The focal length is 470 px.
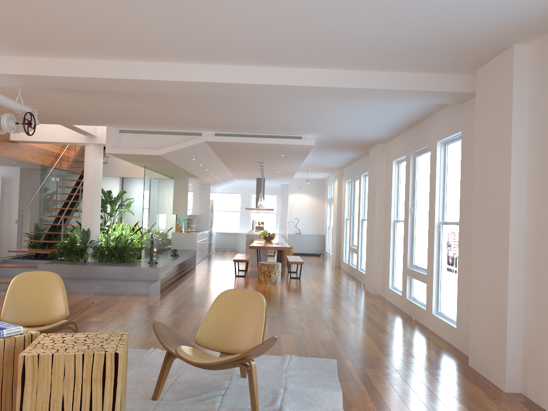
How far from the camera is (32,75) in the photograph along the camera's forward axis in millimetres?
4614

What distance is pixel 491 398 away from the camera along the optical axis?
3647mm

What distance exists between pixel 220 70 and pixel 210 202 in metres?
10.7

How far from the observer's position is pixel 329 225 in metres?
16.3

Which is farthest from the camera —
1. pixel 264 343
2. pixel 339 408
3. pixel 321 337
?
pixel 321 337

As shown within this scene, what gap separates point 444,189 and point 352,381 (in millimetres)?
2913

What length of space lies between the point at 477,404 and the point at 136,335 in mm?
3389

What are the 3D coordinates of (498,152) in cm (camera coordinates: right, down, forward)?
(191, -45, 404)

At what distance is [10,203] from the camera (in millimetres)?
12021

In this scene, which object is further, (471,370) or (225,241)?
(225,241)

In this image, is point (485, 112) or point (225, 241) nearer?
point (485, 112)

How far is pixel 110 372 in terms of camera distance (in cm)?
273

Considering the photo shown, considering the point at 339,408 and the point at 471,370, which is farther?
the point at 471,370

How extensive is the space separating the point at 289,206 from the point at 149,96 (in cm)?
1178

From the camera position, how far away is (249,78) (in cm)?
464

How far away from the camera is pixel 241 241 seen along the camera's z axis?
17.7 metres

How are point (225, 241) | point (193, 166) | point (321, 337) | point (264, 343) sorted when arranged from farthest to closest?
point (225, 241)
point (193, 166)
point (321, 337)
point (264, 343)

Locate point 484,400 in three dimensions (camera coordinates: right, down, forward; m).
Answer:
(1.59, 1.48, 3.60)

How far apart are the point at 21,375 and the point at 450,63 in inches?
163

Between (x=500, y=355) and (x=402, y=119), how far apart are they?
3.46 m

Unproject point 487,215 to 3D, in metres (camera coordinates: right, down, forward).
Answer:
(1.89, 0.09, 4.20)

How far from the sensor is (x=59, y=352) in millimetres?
2703

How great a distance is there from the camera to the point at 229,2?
326 centimetres
